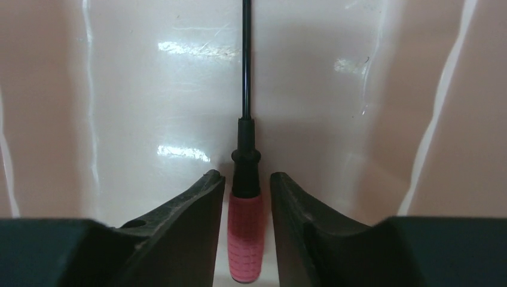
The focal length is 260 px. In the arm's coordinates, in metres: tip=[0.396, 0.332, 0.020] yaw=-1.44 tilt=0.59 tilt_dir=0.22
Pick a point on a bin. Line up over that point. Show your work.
Bin: pixel (54, 107)
Spot straight below the gripper: (246, 174)
Gap right in the picture ≈ -0.111 m
Gap up in the picture ≈ 0.038 m
Picture right, in the arm's axes = (cos(yaw), sin(yaw)) = (cos(-1.44), sin(-1.44)) = (0.130, -0.991)
Picture up, in the arm's axes = (-sin(yaw), cos(yaw)) = (0.991, 0.130)
Move = gap right · picture right + gap up · picture up = -0.111 · (0.130, -0.991) + 0.038 · (0.991, 0.130) = (0.023, 0.115) m
Target = tip + move = (0.396, 0.332) + (0.023, 0.115) = (0.419, 0.447) m
Distance to move = √(0.023² + 0.115²) = 0.117 m
Lined up before the move (within 0.02 m)? 0.117 ≥ 0.02, so no
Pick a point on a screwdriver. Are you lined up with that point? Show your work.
Screwdriver: pixel (245, 233)
Spot straight below the gripper: (246, 174)
Gap right in the picture ≈ 0.000 m
Gap up in the picture ≈ -0.027 m
Picture right, in the arm's axes = (cos(yaw), sin(yaw)) = (cos(-1.44), sin(-1.44)) = (0.130, -0.991)
Picture up, in the arm's axes = (-sin(yaw), cos(yaw)) = (0.991, 0.130)
Move = gap right · picture right + gap up · picture up = 0.000 · (0.130, -0.991) + (-0.027) · (0.991, 0.130) = (-0.027, -0.004) m
Target = tip + move = (0.396, 0.332) + (-0.027, -0.004) = (0.369, 0.328) m
Distance to move = √((-0.027)² + (-0.004)²) = 0.027 m
Lined up (within 0.02 m)? 0.027 ≥ 0.02, so no
